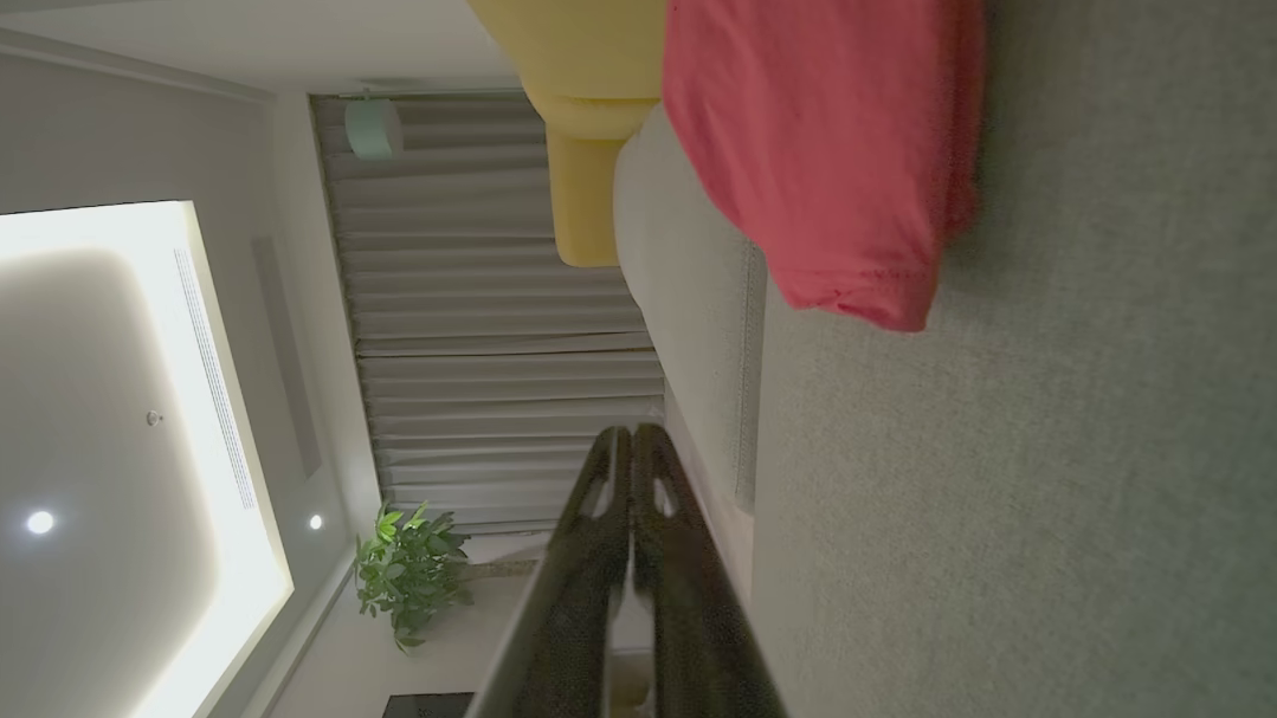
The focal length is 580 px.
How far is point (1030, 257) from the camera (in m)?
0.145
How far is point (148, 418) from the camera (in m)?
2.386
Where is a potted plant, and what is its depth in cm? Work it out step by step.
Position in the image: (413, 558)
Edge pixels: (361, 610), (456, 533)
Span in the image = √((456 - 361)² + (610 - 533)²) = 122 px
Actual span ≈ 67.5 cm
Distance = focal length · actual span / span in the image = 580 · 67.5 / 122 = 320.9 cm
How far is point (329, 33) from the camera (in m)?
1.927
